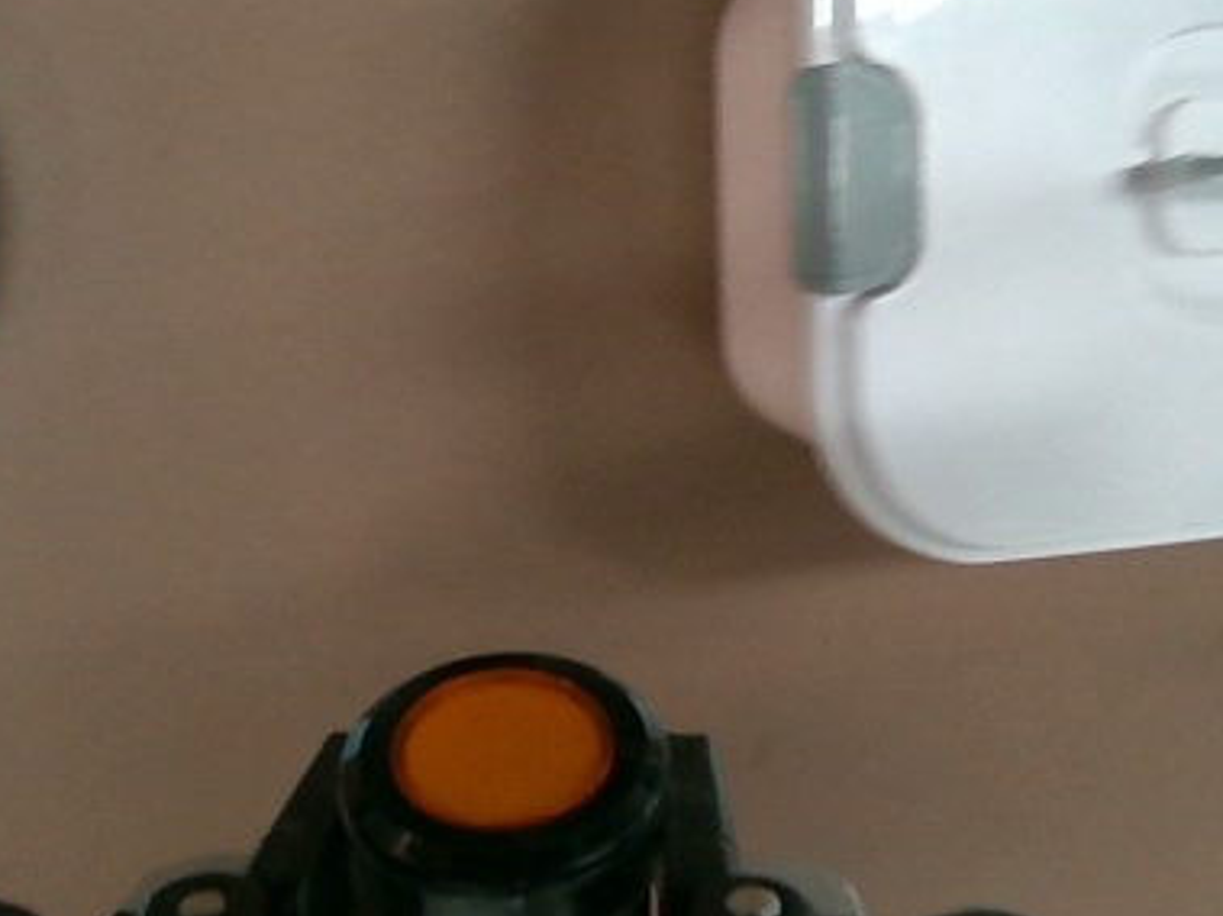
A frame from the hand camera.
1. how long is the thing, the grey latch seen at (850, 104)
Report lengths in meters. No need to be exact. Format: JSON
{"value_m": 0.07}
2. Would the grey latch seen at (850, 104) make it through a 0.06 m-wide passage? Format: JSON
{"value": true}
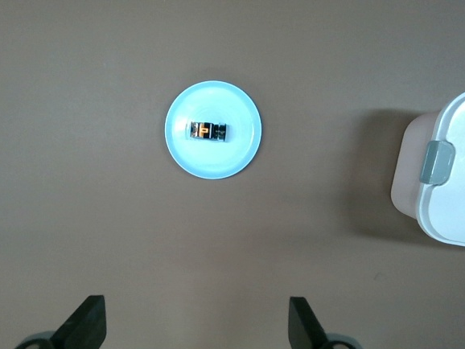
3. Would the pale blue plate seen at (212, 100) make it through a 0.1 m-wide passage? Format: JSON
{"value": false}
